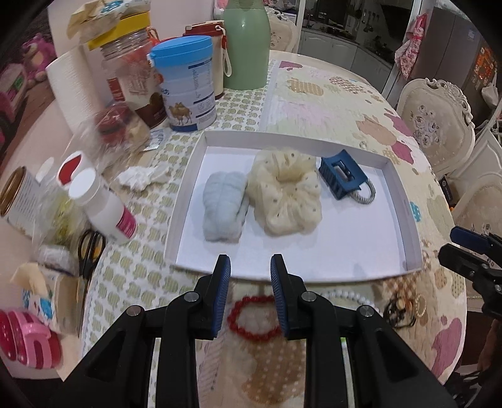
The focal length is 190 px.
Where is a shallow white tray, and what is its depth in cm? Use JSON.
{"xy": [373, 241], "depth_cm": 23.2}
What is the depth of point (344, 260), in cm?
21.9
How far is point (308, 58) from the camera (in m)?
0.639
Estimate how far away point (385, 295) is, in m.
0.196
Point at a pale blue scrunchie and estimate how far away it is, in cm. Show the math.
Position in the image: (225, 201)
Edge pixels: (225, 172), (225, 240)
Apparent size = 240 - 172 = 68 px
Real size ~ 8.0 cm
Distance = focal length * real size / apparent size = 190 * 8.0 / 68 = 22.4 cm
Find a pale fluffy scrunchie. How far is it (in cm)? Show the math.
Position in the image: (283, 190)
Edge pixels: (246, 193), (320, 190)
Apparent size = sqrt((320 - 246)**2 + (193 - 190)**2) = 74 px
Real size ~ 9.2 cm
Distance = focal length * real size / apparent size = 190 * 9.2 / 74 = 23.6 cm
